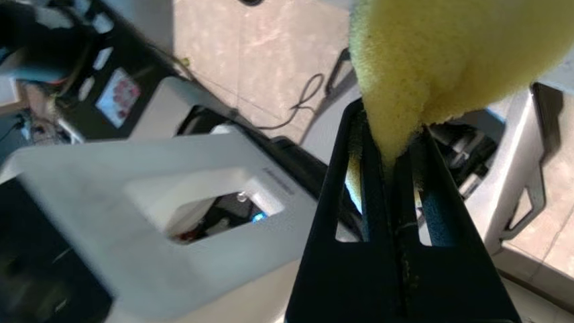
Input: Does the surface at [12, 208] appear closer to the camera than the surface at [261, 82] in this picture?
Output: Yes
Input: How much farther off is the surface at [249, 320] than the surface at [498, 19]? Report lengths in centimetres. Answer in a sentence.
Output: It's 25.1 centimetres deeper.
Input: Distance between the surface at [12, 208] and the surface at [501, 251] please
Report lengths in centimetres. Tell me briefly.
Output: About 133.9 centimetres, straight-line.
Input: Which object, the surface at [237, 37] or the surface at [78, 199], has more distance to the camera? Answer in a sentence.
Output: The surface at [237, 37] is deeper.
